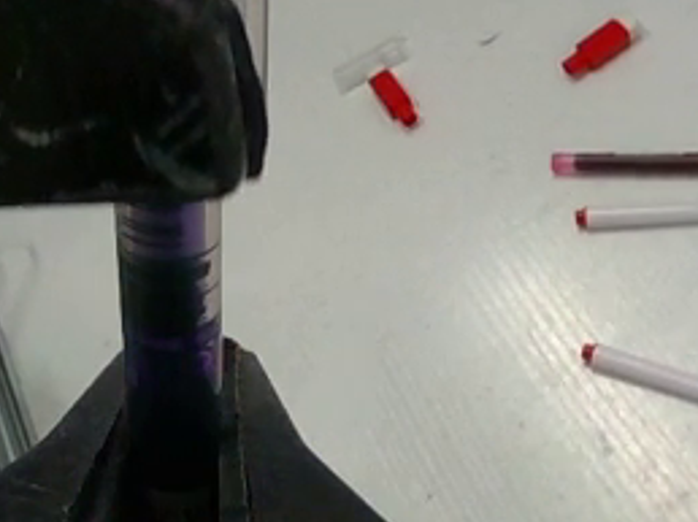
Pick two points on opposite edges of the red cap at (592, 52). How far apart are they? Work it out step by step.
Actual span ≈ 3.6 cm
Edges: (566, 73), (626, 28)
Span in pixels = √((626 − 566)² + (73 − 28)²) = 75 px
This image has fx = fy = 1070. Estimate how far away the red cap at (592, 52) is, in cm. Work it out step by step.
Distance from the camera = focal length × actual span / span in pixels = 1070 × 3.6 / 75 = 51.4 cm
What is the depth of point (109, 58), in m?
0.07
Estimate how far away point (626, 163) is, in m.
0.49
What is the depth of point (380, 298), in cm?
51.8
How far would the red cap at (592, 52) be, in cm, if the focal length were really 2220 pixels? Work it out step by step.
Distance from the camera = focal length × actual span / span in pixels = 2220 × 3.6 / 75 = 106.6 cm
